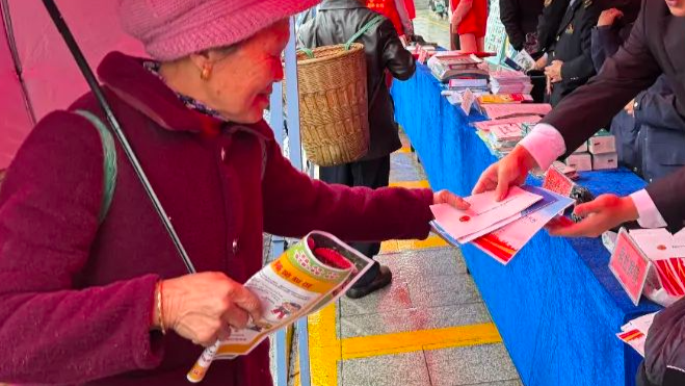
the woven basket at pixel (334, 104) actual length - 0.45m
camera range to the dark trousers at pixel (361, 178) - 4.21m
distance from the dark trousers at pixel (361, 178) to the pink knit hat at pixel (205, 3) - 2.78m
